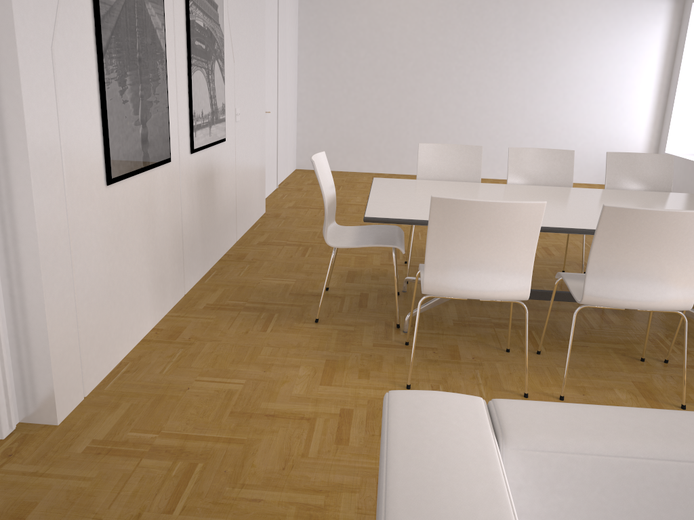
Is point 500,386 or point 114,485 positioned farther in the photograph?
point 500,386

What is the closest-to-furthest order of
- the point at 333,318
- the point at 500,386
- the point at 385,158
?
the point at 500,386
the point at 333,318
the point at 385,158

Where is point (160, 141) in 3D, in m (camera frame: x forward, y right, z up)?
(3.26, -1.01, 0.57)

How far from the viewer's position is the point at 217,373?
287 cm

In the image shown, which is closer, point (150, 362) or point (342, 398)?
point (342, 398)

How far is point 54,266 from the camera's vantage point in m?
2.32

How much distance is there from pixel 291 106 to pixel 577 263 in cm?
483

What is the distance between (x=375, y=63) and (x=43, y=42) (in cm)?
679

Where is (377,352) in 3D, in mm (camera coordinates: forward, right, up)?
(3155, 162, -552)

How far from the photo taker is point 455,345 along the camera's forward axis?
327 cm

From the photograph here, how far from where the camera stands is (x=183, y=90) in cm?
360

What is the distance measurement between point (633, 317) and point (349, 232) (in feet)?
6.11

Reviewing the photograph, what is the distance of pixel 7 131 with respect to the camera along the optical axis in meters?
2.09

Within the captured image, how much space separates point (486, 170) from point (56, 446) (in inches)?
294

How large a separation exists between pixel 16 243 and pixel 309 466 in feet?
4.45

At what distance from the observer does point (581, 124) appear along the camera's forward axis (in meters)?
8.52

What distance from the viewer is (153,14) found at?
3.06m

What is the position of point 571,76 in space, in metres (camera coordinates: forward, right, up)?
(8.35, 3.12, 2.38)

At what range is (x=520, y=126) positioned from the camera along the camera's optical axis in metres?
8.59

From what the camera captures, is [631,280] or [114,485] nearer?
[114,485]

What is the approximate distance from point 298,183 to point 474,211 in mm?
5565

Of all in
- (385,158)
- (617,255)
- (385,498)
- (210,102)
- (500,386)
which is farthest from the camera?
(385,158)

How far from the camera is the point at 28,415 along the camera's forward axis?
2412 millimetres
